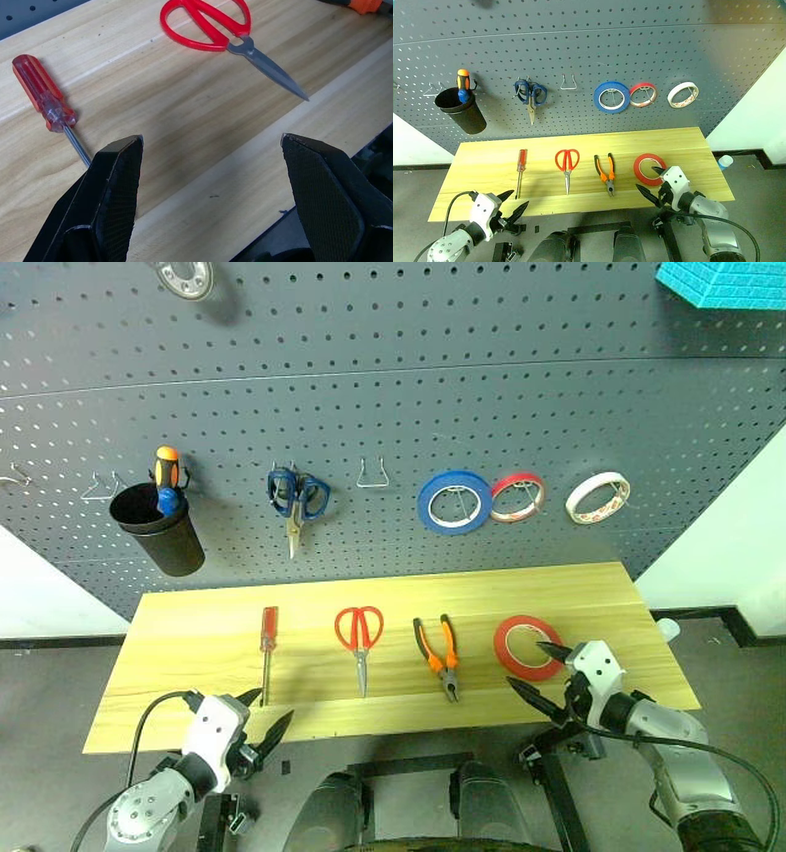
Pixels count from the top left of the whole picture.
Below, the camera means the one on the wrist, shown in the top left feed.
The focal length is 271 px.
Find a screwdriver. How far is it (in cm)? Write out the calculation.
Position in the image: (44, 96)
Endpoints: (44, 117), (65, 103)
Span in the image = √((65 - 44)² + (117 - 103)²) = 25 px
Actual span ≈ 1.8 cm
Depth = focal length × actual span / span in the image = 271 × 1.8 / 25 = 19.5 cm
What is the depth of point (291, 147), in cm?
9.8
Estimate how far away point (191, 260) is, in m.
0.161
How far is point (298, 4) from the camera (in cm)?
27.5
